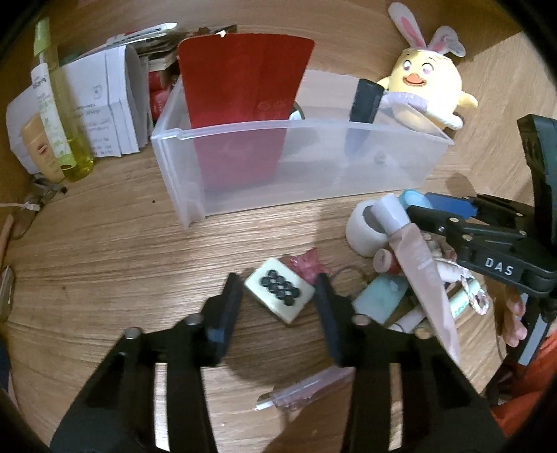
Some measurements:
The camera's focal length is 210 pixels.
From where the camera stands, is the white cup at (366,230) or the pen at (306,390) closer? pen
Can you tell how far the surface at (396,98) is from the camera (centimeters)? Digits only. 27.6
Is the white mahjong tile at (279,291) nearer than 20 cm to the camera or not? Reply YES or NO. YES
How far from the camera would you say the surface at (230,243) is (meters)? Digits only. 0.146
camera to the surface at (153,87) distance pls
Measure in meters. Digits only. 0.189
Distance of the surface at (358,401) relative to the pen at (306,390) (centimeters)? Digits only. 5.8
